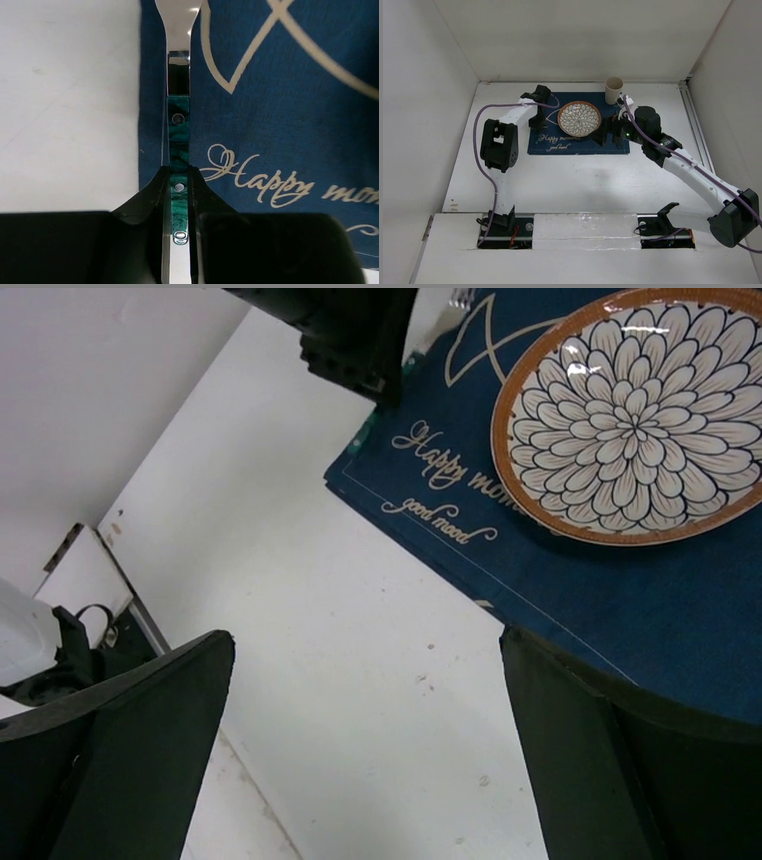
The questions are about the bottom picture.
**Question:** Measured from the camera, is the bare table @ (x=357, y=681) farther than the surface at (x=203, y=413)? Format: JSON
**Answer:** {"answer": false}

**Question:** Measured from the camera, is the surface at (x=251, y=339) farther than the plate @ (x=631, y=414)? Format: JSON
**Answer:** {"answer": true}

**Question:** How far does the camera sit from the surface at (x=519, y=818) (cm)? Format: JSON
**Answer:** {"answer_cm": 32.2}

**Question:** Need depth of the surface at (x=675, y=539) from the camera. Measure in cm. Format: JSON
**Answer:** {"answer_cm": 29.1}

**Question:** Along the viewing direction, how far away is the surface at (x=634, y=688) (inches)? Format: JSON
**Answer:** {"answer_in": 3.6}

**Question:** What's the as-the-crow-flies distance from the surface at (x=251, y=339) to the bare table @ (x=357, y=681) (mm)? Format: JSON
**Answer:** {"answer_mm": 497}

